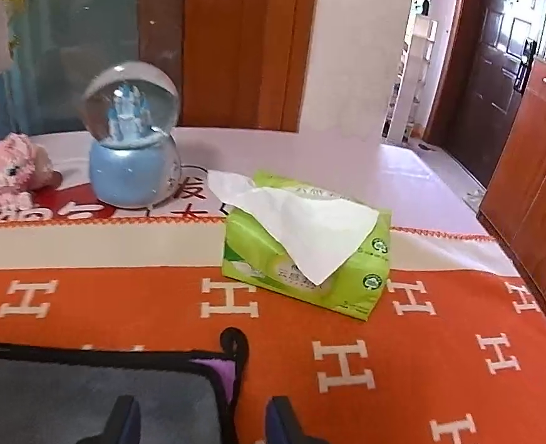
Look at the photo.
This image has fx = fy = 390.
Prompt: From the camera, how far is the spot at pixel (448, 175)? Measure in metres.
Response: 2.622 metres

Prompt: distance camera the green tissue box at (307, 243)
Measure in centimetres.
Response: 27.8 centimetres

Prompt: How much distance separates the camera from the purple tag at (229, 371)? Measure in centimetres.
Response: 23.9 centimetres

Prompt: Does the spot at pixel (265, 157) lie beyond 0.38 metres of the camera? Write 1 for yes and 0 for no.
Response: 1

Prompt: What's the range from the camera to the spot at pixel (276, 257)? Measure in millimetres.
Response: 294 millimetres

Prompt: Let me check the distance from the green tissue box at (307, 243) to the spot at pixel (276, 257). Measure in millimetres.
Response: 30 millimetres

